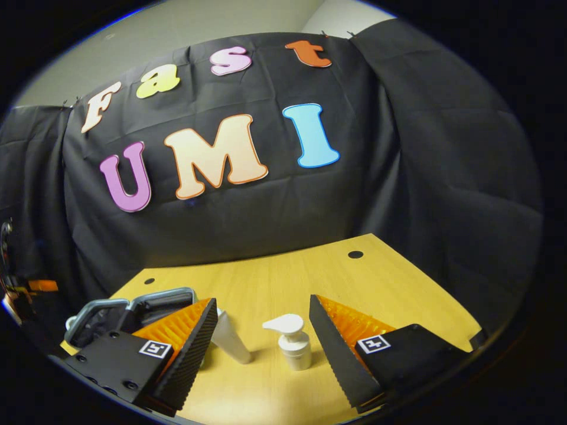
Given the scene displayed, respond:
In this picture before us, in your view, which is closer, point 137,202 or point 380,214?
point 137,202

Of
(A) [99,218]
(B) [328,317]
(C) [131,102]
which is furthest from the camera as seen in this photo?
(A) [99,218]

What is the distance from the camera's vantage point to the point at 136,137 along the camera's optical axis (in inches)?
21.24

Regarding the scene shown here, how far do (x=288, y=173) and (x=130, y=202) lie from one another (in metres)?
0.666

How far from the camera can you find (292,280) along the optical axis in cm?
55.7

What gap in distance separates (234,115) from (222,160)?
0.676 ft

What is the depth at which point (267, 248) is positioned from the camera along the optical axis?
0.737 metres

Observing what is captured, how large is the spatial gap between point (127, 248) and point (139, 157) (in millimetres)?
487

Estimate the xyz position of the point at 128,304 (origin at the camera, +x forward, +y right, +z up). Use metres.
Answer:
(0.351, -0.459, -0.319)

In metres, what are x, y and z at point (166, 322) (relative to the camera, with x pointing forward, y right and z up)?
(0.082, -0.072, -0.080)

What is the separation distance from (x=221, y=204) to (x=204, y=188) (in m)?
0.095

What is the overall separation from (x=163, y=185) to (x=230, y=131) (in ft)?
1.144

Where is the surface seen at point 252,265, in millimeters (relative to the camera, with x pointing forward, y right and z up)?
(691, -116, -231)

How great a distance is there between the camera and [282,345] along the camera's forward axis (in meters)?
0.206

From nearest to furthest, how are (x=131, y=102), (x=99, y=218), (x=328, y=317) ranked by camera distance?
(x=328, y=317) → (x=131, y=102) → (x=99, y=218)

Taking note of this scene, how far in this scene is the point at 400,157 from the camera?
2.362ft

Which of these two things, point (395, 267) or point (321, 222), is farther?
point (321, 222)

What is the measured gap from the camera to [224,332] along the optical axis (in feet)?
0.734

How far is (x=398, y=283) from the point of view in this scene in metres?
0.419

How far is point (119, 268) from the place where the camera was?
0.657 meters

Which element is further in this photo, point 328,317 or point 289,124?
point 289,124

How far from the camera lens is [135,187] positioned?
581 millimetres

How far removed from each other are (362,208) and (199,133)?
73.8 centimetres
